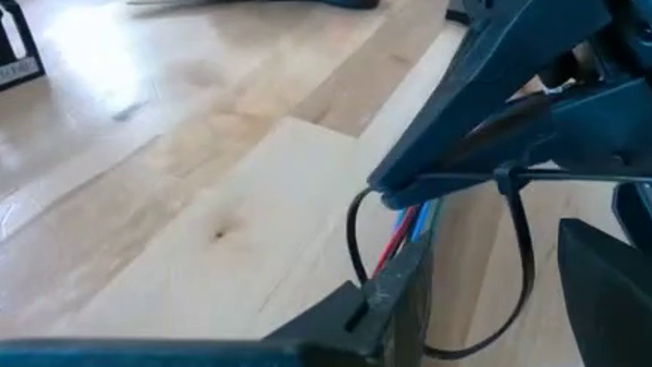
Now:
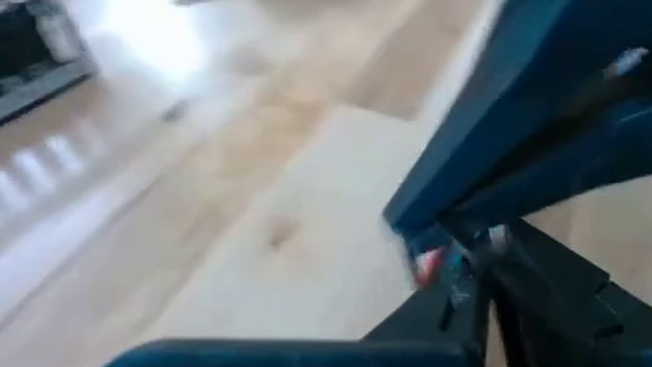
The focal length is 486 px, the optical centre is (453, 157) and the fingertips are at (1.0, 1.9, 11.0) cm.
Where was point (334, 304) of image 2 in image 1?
[270, 291]
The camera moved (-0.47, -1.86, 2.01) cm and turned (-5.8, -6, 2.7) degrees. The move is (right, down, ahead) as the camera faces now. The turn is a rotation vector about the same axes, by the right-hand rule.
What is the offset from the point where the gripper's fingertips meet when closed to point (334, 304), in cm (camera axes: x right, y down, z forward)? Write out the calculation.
Same point in image 1: (270, 291)
Lens distortion: small
With the camera's turn undone = (270, 291) rotated by (5.8, 6, -2.7) degrees = (334, 243)
Parallax in y = 243 - 304 = -61 px
Pixels from centre = 243 - 157 = 86 px
Depth = (focal length * move down - pixels from centre * move ahead) / parallax = (486 * (-1.86) - 86 * 2.01) / (-61) = (-903.96 - 172.86) / (-61) = -1076.82 / (-61) = 17.7 cm
Right of the camera = (x - centre x) * depth / focal length = (334 - 453) * 17.7 / 486 = -4.3 cm
Down from the camera = (y - centre y) * depth / focal length = (304 - 157) * 17.7 / 486 = 5.4 cm
Offset = (right, down, depth) - fingertips = (-4.3, 5.4, 17.7) - (1.0, 1.9, 11.0) = (-5.3, 3.5, 6.7) cm
Between the fingers? no
